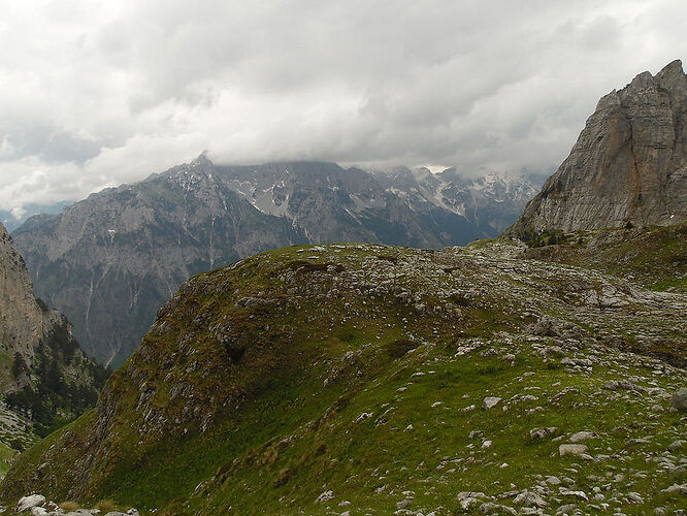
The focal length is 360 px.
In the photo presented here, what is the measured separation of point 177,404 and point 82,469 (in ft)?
69.6

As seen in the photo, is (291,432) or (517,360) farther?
(291,432)

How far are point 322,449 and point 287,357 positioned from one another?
18.1 metres

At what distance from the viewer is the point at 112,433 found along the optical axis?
44.6m

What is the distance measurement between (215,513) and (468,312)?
3233 cm

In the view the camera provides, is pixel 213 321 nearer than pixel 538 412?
No

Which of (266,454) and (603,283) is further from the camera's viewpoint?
(603,283)

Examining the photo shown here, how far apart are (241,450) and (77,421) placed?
55865 mm

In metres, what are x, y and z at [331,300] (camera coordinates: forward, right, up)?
(46.41, -1.52, -5.48)

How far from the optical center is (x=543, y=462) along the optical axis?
13.0m

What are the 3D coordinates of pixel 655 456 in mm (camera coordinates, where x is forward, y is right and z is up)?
(11531, 9927, -6317)

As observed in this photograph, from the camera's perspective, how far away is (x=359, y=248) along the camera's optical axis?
66500 millimetres

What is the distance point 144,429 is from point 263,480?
24181 millimetres

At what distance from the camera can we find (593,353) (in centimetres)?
2344

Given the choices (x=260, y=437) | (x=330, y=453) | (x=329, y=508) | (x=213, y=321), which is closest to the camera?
(x=329, y=508)

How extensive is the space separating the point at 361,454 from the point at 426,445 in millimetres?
4048

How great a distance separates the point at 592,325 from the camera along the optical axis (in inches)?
1344

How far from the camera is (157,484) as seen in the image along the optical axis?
33781 mm

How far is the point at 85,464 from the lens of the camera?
4728 centimetres

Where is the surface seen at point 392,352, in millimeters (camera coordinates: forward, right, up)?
(33844, 4575, -8813)

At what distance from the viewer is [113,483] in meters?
36.8

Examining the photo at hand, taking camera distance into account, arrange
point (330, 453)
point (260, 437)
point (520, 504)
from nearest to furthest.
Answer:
1. point (520, 504)
2. point (330, 453)
3. point (260, 437)

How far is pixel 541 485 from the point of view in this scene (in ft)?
37.8
